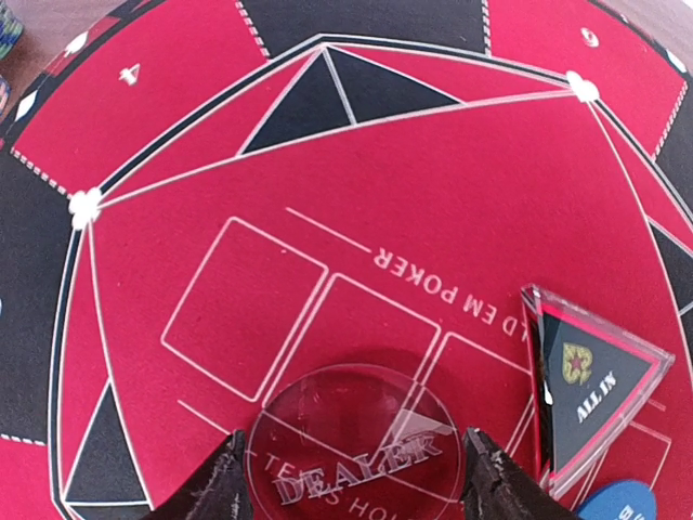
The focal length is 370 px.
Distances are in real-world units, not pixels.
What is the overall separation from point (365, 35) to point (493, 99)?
0.186 ft

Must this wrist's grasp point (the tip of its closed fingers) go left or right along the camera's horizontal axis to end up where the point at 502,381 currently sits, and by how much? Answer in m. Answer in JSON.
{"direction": "right", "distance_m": 0.044}

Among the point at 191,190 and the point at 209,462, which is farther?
the point at 191,190

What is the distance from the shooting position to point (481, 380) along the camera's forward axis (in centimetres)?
10.0

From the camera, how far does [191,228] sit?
109 millimetres

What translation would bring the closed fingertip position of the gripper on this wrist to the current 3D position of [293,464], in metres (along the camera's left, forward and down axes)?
(0.018, 0.000, 0.004)

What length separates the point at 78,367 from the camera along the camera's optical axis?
97mm

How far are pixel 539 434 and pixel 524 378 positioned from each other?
0.065 ft

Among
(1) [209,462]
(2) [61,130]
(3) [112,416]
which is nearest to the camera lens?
(1) [209,462]

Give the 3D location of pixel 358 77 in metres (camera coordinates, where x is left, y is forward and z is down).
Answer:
(-0.003, 0.124, -0.066)

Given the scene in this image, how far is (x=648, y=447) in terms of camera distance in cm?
9.3

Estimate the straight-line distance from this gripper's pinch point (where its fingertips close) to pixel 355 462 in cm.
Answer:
0.3

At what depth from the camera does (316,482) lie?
91mm

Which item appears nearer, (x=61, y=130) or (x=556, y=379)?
(x=556, y=379)

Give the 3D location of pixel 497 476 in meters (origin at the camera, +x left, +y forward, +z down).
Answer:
(-0.032, 0.067, 0.048)

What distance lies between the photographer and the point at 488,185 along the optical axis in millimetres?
115

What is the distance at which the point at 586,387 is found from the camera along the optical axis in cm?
9.5

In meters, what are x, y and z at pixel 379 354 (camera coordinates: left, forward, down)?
(-0.008, 0.101, 0.028)

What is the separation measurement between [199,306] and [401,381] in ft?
0.207

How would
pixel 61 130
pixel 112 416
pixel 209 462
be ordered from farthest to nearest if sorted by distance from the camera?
pixel 61 130
pixel 112 416
pixel 209 462

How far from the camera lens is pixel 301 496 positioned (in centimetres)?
9.0

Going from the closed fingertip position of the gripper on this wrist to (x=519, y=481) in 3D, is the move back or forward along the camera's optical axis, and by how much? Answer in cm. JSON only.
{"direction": "back", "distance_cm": 3.0}

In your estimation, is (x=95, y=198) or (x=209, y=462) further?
(x=95, y=198)

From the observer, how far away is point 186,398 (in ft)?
0.318

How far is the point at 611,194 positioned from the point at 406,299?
9.2 cm

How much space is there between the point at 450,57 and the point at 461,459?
0.143 metres

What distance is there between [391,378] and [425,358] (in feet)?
0.037
